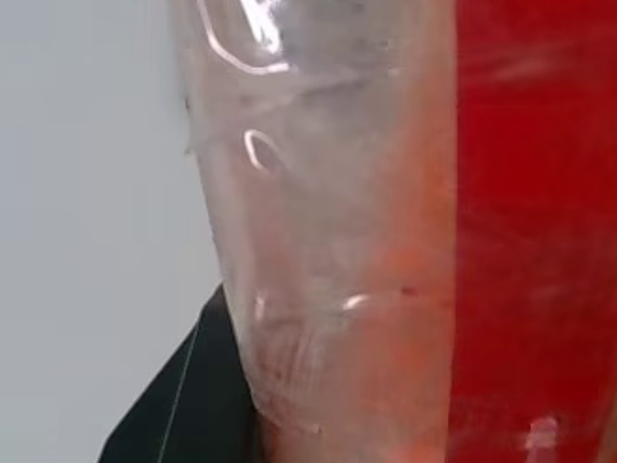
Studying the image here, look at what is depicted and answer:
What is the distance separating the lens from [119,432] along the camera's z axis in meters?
0.066

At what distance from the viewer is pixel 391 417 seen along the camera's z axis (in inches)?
2.48

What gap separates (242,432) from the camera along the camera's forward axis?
66 millimetres

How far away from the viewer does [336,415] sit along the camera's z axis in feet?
0.213
